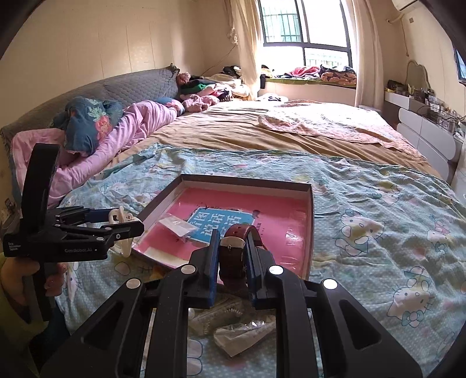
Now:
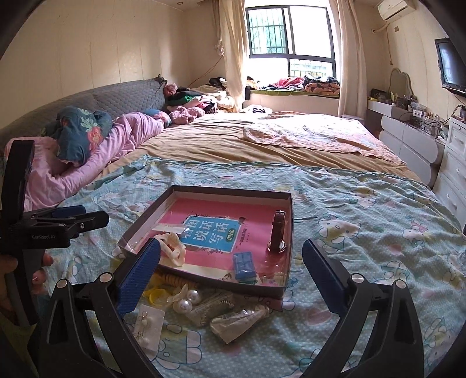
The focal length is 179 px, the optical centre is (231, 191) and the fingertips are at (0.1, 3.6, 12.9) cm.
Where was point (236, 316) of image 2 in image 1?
[244, 328]
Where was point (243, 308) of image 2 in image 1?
[252, 318]
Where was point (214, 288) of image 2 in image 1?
[221, 292]
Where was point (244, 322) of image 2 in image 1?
[252, 335]
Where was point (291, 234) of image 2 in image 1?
[311, 231]
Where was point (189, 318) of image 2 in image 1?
[191, 326]
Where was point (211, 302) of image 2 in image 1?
[217, 310]
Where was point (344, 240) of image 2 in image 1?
[368, 241]
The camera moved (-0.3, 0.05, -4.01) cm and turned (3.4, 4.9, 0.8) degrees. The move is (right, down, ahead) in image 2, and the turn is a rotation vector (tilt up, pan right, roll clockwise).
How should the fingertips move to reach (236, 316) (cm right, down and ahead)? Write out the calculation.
Match in image 1: (244, 328)
Lens distortion: too large to triangulate
Depth by eye ≈ 18.2 cm
Right of the camera ≈ 0.7 cm
Down from the camera ≈ 15.5 cm
Offset = (right, down, depth) - fingertips = (0.7, 15.5, 18.2) - (0.1, 3.6, 12.9) = (0.6, 11.9, 5.3) cm
Between the fingers? no
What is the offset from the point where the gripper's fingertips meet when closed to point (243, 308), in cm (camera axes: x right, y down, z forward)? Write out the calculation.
Match in image 1: (252, 318)
Lens distortion: too large to triangulate
Depth by eye ≈ 20.9 cm
Right of the camera ≈ 1.7 cm
Down from the camera ≈ 16.3 cm
Offset = (right, down, depth) - fingertips = (1.7, 16.3, 20.9) - (0.1, 3.6, 12.9) = (1.6, 12.7, 8.0) cm
Between the fingers? no
